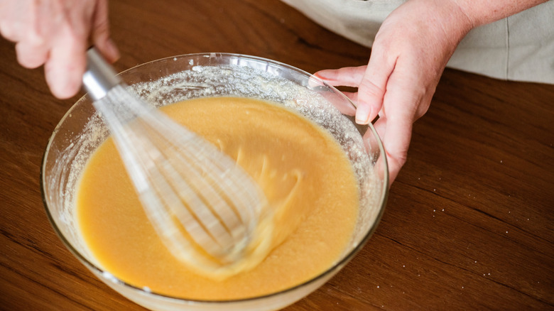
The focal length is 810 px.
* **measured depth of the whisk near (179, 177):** 62.5 cm
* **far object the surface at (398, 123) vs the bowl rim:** the surface at (398, 123)
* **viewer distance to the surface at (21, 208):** 65.2 cm
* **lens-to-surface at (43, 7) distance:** 58.0 cm
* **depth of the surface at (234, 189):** 61.8 cm
